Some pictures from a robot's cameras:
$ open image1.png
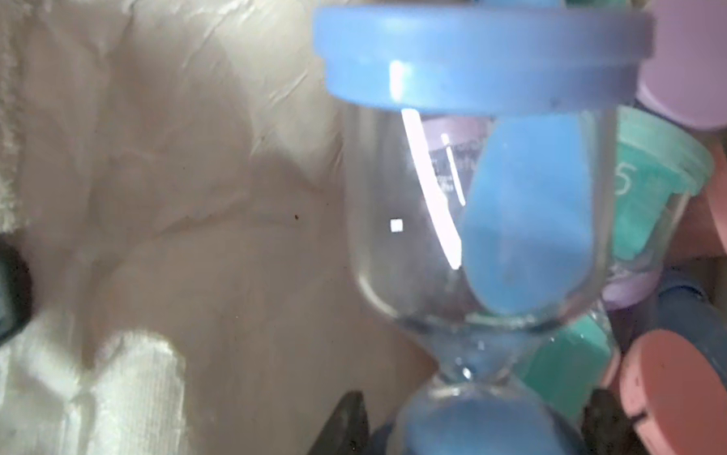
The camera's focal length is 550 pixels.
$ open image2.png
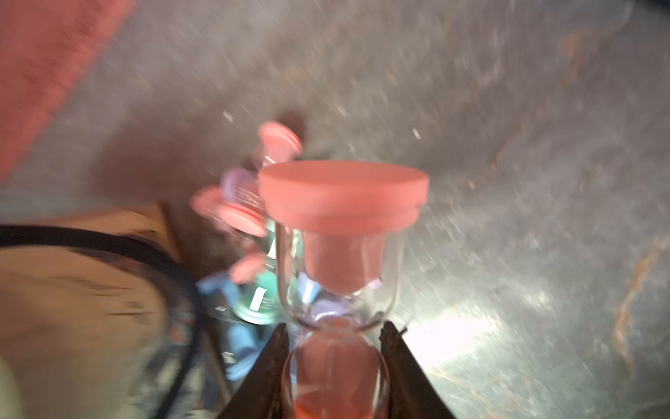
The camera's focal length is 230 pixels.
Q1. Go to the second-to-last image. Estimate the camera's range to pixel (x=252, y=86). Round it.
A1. Roughly 6 inches from the viewpoint.

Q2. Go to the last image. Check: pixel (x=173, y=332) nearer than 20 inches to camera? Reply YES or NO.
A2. YES

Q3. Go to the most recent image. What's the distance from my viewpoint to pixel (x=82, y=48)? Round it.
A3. That's 17 inches.

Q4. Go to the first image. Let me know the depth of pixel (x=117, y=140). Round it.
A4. Looks like 5 inches.

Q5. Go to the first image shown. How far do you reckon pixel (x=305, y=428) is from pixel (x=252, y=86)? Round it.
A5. Somewhere around 4 inches.

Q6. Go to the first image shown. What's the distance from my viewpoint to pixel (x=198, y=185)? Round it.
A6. It's about 6 inches away.

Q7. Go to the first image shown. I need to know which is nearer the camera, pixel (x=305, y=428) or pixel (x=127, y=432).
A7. Pixel (x=127, y=432) is closer to the camera.

